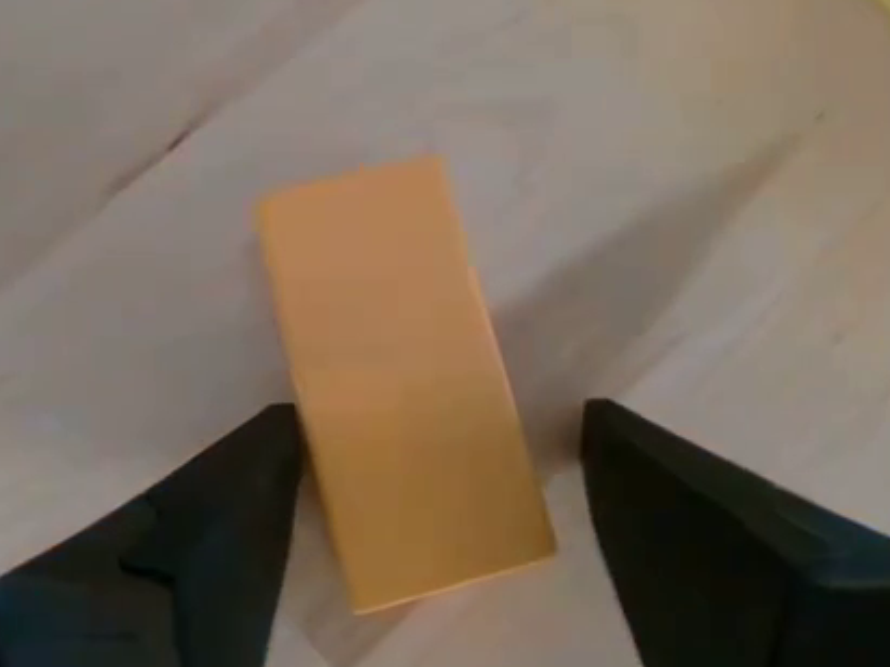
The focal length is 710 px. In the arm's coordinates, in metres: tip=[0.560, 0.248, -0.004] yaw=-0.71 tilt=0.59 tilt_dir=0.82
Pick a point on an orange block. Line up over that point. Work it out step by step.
Orange block: at (399, 373)
Spot straight below the gripper: (443, 430)
Offset right in the image ~ -0.008 m
Offset up in the image ~ 0.006 m
Image right, in the arm's axes = (cos(yaw), sin(yaw)) = (cos(-0.71), sin(-0.71)) = (0.758, -0.652)
Image up, in the arm's axes = (-sin(yaw), cos(yaw)) = (0.652, 0.758)
Move = offset right * image right + offset up * image up = -0.008 * (0.758, -0.652) + 0.006 * (0.652, 0.758) = (-0.002, 0.010) m
Target = tip + move = (0.560, 0.248) + (-0.002, 0.010) = (0.558, 0.258) m
Distance to move = sqrt((-0.002)**2 + 0.010**2) = 0.010 m
Lined up to begin with (within 0.02 m)? 0.010 < 0.02, so yes
